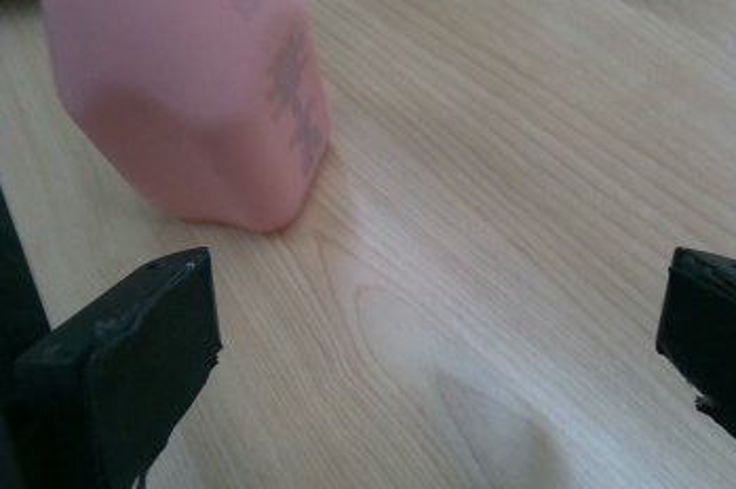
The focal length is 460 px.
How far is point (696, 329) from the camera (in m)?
0.077
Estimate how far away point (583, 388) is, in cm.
14.7
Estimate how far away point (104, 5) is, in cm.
11.6
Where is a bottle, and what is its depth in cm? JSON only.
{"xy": [190, 87], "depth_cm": 12.6}
